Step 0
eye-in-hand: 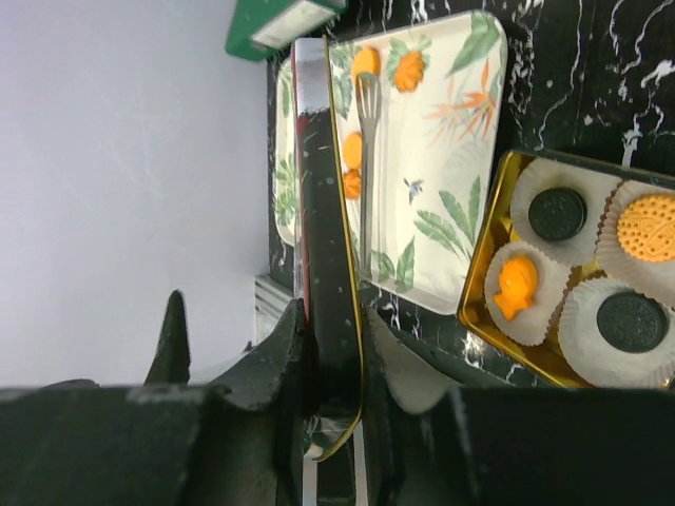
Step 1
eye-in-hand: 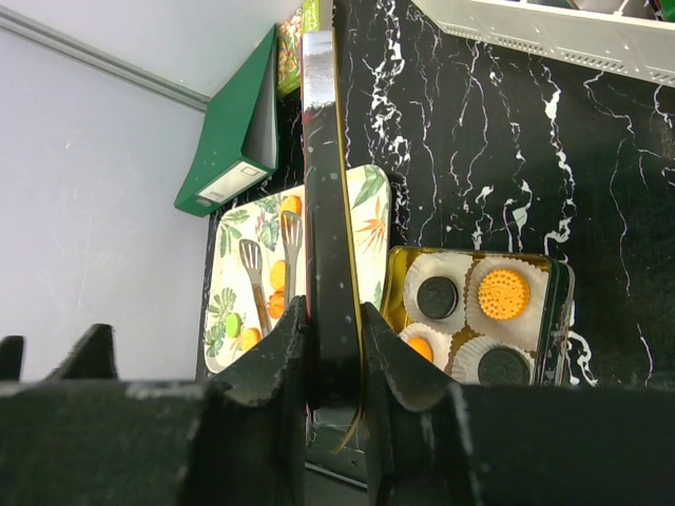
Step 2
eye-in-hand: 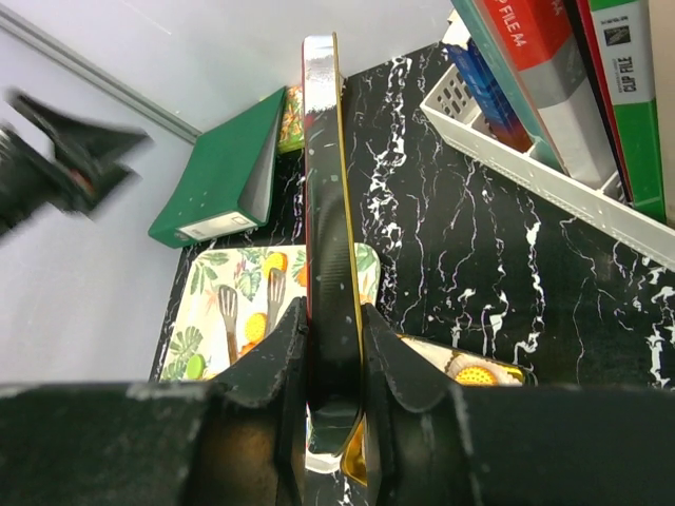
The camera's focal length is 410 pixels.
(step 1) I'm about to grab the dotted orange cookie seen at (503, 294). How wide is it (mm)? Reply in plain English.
Around 47 millimetres, I'd say.
